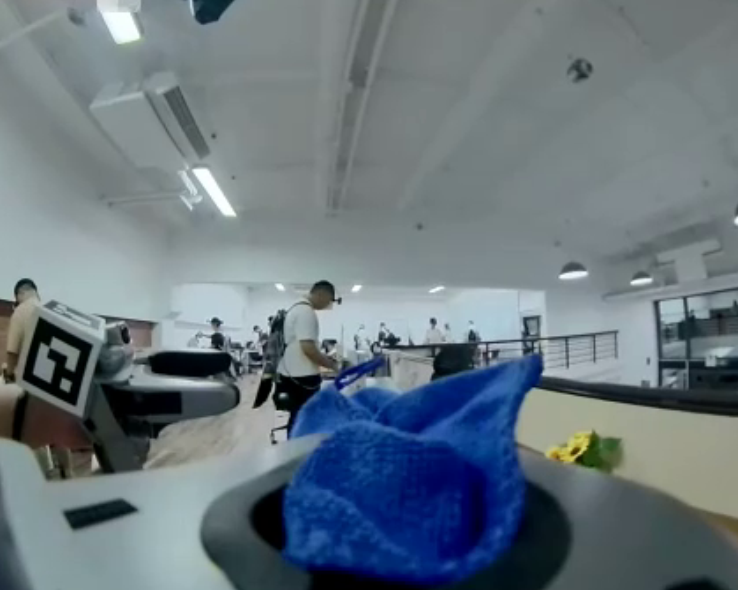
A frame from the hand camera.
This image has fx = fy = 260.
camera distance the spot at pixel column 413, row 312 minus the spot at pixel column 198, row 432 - 2.26 metres
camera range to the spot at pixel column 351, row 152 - 3.00 metres
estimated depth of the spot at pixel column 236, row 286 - 4.57 metres
